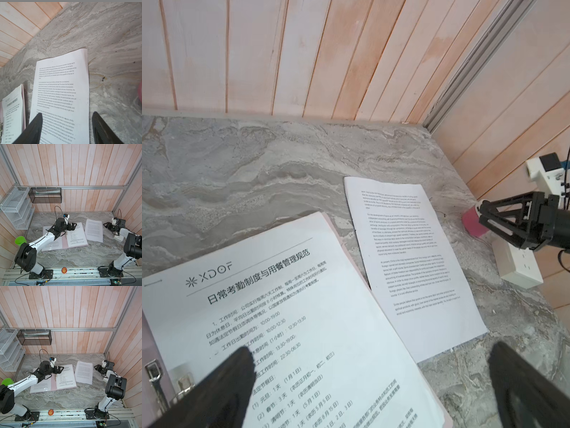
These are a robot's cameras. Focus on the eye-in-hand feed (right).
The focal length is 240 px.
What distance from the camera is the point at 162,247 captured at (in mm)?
272

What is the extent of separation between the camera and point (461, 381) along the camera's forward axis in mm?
331

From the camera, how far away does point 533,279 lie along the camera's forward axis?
47.8cm

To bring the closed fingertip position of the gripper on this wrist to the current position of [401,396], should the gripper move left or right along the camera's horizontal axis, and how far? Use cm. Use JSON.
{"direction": "right", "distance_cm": 5.0}

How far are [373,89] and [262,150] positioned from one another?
0.992ft

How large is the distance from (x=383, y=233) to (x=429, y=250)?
0.101 metres

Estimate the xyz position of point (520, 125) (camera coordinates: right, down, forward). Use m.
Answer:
(0.409, -0.205, 0.574)

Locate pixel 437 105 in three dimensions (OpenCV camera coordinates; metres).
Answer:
(0.245, -0.302, 0.708)

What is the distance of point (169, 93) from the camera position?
14.84 inches

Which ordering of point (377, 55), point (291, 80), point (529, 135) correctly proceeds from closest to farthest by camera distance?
point (291, 80) < point (377, 55) < point (529, 135)

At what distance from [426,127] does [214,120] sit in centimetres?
58.7

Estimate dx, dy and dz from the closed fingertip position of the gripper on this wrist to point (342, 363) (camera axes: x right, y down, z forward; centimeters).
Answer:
(-2.0, 10.8, 18.2)

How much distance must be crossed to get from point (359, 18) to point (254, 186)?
1.066 feet

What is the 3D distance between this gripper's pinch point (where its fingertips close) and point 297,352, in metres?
0.203

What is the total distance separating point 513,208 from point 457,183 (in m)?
0.201

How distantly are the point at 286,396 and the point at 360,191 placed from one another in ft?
0.966

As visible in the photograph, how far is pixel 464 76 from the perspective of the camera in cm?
63.7

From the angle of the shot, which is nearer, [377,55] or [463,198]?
[377,55]

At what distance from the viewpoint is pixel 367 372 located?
0.280m

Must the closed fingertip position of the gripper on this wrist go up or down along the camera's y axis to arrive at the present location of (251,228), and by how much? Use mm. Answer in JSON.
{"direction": "up", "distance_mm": 35}

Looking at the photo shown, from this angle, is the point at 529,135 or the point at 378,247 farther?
the point at 529,135

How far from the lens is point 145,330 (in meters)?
0.229

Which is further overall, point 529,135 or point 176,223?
point 529,135

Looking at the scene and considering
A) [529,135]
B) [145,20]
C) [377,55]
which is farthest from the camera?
[529,135]

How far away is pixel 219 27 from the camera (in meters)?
0.345

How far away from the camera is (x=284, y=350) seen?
0.848ft

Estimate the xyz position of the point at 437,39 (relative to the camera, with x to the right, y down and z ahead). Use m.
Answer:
(0.184, -0.363, 0.531)
